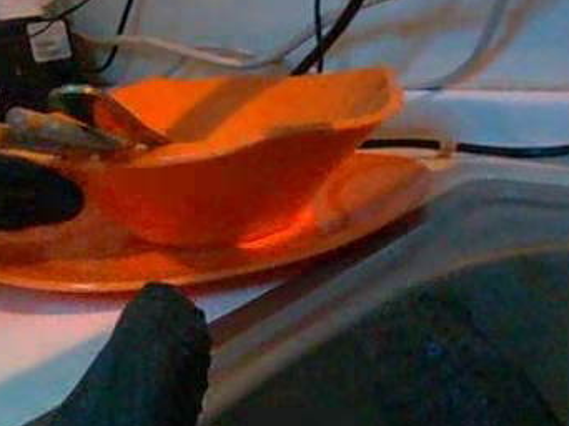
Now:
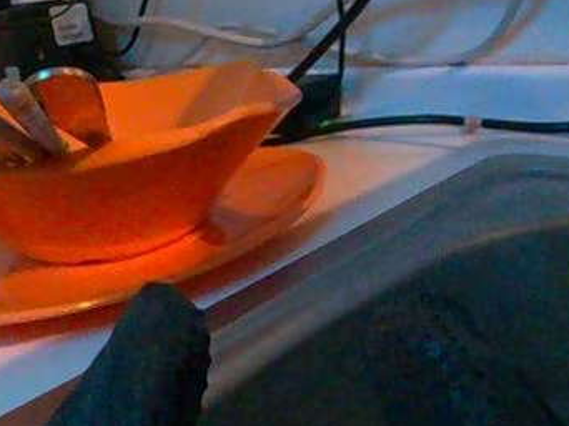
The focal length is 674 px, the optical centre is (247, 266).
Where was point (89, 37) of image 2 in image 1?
[67, 54]
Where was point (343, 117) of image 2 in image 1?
hidden
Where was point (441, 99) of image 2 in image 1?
[417, 122]
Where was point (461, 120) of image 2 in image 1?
[436, 144]
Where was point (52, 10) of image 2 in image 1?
[30, 27]
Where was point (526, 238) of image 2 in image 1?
[501, 263]
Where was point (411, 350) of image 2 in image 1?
on the gripper
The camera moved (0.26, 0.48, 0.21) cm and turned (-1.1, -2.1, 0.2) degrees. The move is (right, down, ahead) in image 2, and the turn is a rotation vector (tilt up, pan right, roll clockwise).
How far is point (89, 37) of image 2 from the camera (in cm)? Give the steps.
In image 1: (67, 54)
Lens distortion: small
With the camera's turn undone = (67, 54) rotated by (1.1, 2.1, -0.2) degrees = (91, 42)
Shift in y = 42 - 37 = 5 px, too small to triangulate
Estimated depth ≈ 59.8 cm
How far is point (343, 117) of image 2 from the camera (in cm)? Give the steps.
In image 1: hidden, so can't triangulate
Estimated depth ≈ 47.3 cm
